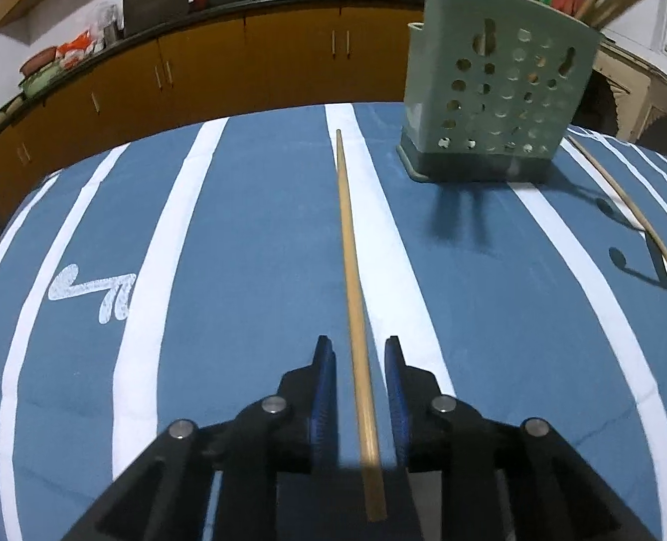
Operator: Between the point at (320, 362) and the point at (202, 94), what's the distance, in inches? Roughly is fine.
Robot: 55 inches
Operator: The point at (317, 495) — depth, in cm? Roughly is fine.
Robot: 9 centimeters
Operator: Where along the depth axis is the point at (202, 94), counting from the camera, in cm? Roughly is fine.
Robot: 109 centimeters
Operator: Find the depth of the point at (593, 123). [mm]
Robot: 826 millimeters
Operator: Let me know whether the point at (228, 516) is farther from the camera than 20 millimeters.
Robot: yep
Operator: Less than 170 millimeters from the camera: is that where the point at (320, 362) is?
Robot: yep
